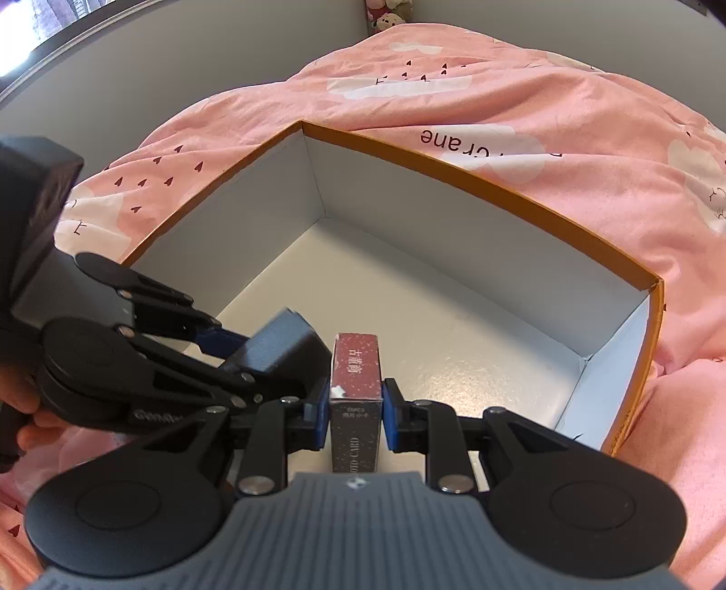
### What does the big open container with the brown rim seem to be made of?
Cardboard, or something similar

### Which is nearer in depth, the spot at pixel <347, 285> or the spot at pixel <562, 544>?
the spot at pixel <562, 544>

### For this image, determine the depth of the spot at pixel <439, 389>. A rough figure will do.
9 inches

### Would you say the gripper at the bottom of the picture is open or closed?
Closed around a small box

### the card box at <356, 395> or the bedspread at <545, 114> nearer to camera
the card box

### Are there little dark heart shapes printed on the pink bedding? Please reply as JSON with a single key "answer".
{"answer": "yes"}

### depth from camera for the spot at pixel <230, 118>
A rough figure will do.
17 inches

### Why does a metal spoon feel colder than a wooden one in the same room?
Metal conducts heat away from your hand faster than wood does.

